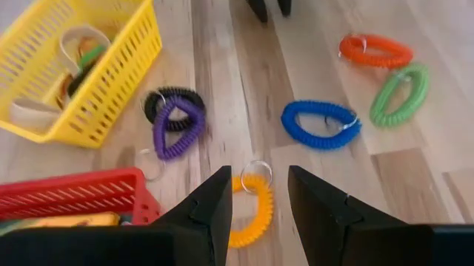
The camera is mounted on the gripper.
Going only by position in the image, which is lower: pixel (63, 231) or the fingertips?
Pixel (63, 231).
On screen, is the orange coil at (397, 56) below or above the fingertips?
Above.
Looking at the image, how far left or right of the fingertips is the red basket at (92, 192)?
0.11 metres to the left.
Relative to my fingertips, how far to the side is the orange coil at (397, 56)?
0.12 metres to the right.
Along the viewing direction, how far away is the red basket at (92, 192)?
0.15 metres.
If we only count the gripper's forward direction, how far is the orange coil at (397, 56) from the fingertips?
0.12 metres.
